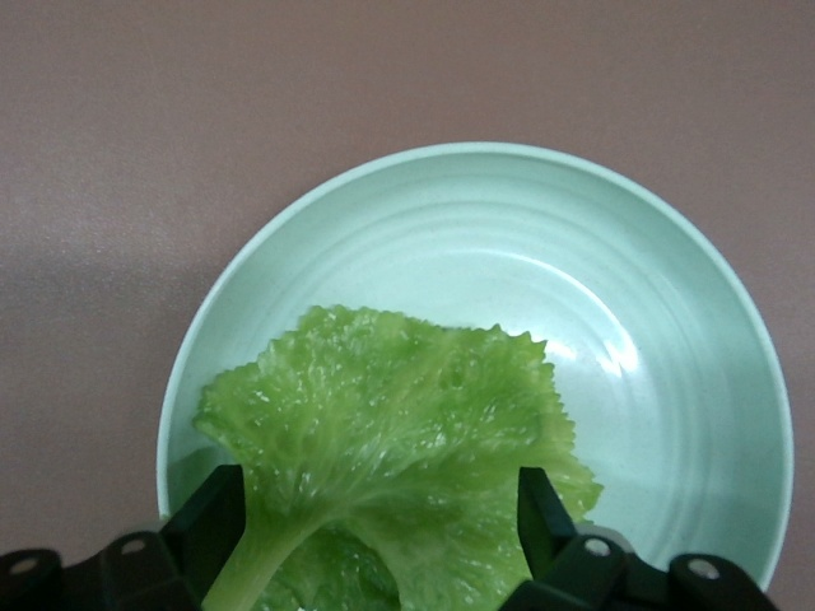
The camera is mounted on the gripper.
Operator: What's the sideways correction so the jaws line up with the round pale mint green plate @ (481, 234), in cm?
Robot: right by 3.4
Operator: How much reach is still needed along the approach axis to get level with the round pale mint green plate, in cm? Digits only.
Robot: 1.3
Operator: Up or down from the gripper's aim in the wrist cam: how far to the lettuce, in cm?
Robot: up by 2.5
